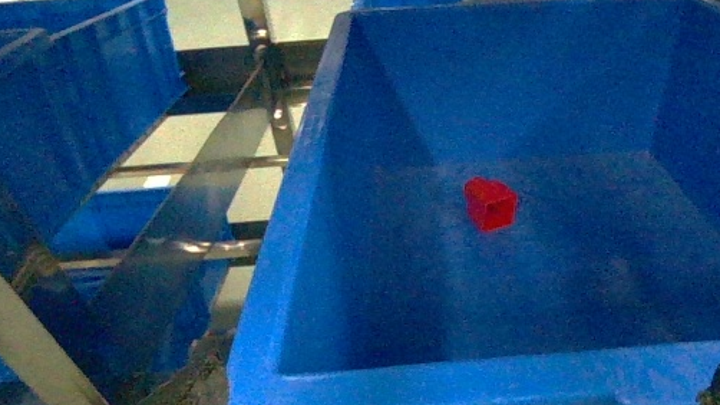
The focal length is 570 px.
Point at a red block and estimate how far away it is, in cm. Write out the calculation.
Position in the image: (492, 201)
Opposite edges: (491, 180), (491, 230)
Size in pixels = 230 − 180 = 50 px
Real size ≈ 4.8 cm
Distance = focal length × real size / size in pixels = 570 × 4.8 / 50 = 54.7 cm
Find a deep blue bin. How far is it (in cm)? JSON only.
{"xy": [482, 395], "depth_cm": 15.6}
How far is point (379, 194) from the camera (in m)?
0.593
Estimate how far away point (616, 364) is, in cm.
16.1
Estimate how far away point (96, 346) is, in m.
0.363
